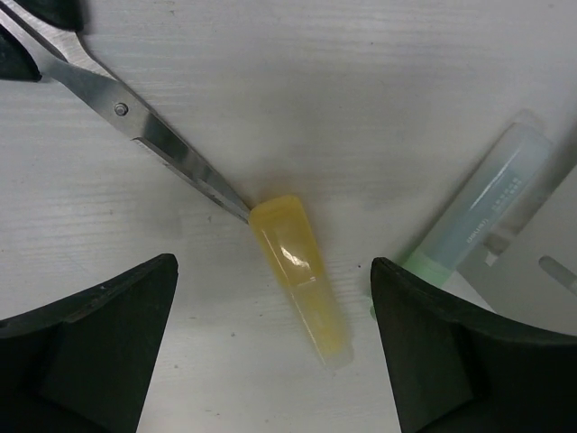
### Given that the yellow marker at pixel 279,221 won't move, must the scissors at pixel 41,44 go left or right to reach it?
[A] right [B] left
A

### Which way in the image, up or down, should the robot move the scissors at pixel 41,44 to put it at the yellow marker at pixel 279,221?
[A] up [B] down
B

